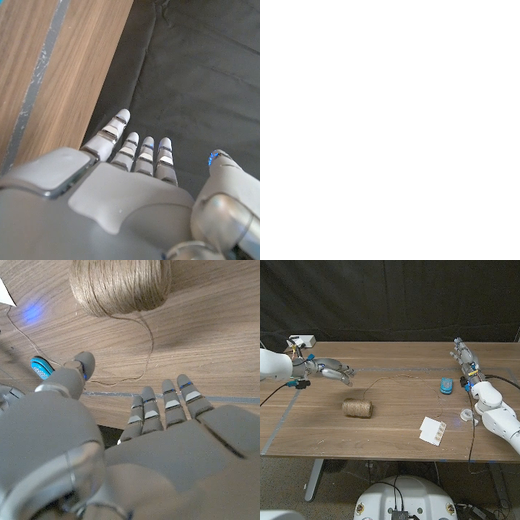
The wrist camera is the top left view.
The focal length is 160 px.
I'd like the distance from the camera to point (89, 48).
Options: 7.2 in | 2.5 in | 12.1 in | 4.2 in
12.1 in
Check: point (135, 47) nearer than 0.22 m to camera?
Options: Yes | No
No
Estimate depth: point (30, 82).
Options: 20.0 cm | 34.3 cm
20.0 cm
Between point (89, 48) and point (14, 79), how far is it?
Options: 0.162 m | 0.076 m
0.162 m
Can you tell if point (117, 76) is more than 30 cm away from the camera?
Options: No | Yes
Yes
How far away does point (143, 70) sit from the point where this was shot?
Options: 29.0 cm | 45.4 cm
45.4 cm
